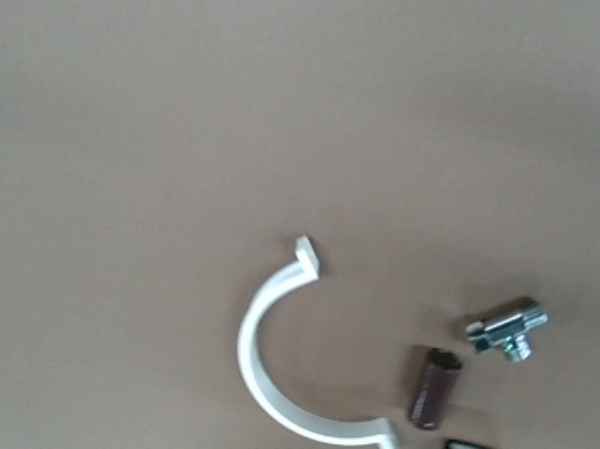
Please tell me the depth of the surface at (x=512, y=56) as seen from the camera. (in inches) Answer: 16.0 inches
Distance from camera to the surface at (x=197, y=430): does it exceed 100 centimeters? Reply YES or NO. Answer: NO
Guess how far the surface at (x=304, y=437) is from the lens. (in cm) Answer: 53.0 centimeters
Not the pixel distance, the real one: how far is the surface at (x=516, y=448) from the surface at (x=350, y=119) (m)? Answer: 0.311 meters
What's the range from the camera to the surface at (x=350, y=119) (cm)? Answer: 43.5 centimeters
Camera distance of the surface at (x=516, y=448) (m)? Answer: 0.501 meters
